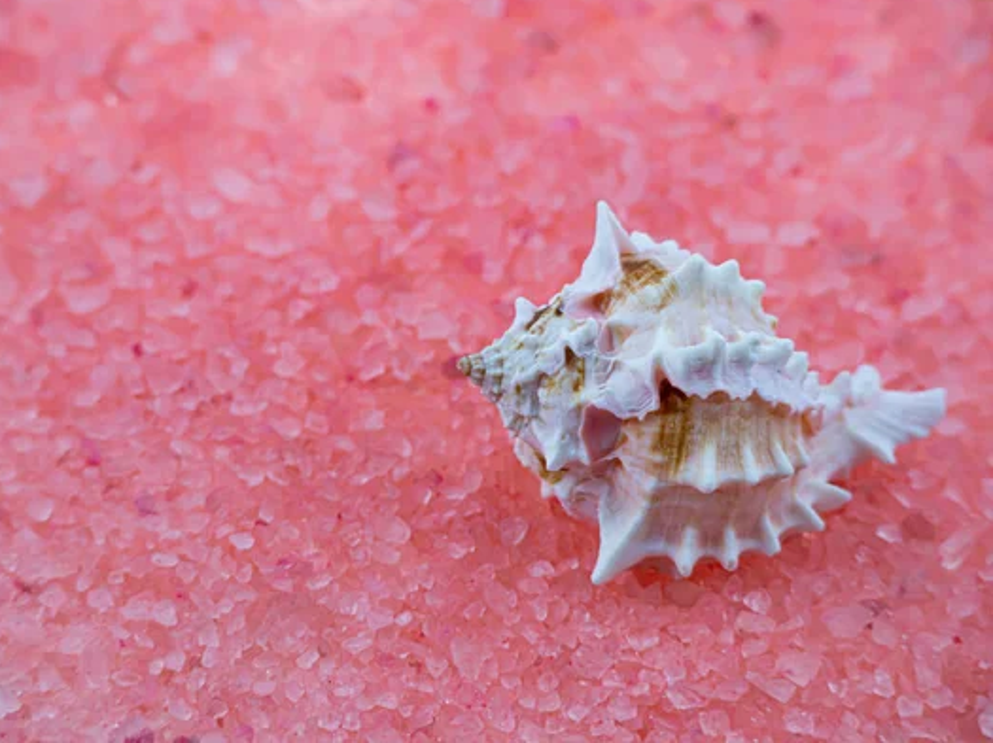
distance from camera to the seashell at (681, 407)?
approximately 18.6 centimeters
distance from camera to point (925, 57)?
approximately 25.2 centimeters
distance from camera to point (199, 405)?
approximately 22.0 centimeters
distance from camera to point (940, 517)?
approximately 20.8 centimeters
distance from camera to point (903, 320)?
approximately 22.6 centimeters
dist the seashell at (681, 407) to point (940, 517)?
approximately 4.9 centimeters
